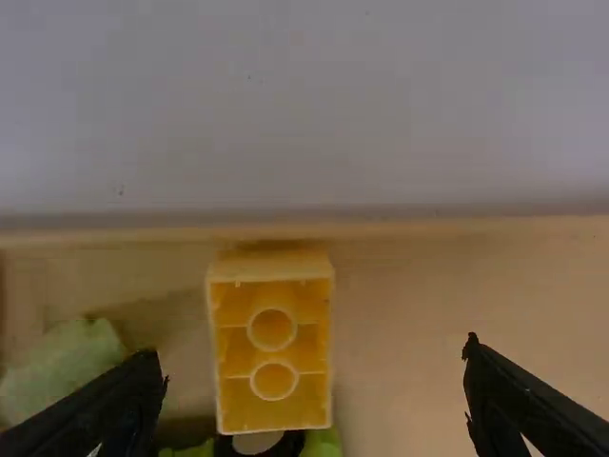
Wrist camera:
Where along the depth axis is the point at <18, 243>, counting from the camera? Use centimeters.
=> 10.3 cm.
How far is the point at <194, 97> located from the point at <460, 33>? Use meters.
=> 0.080 m.
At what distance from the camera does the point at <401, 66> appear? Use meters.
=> 0.110 m.
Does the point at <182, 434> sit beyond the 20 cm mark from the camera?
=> Nope.
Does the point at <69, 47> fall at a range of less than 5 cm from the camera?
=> Nope.
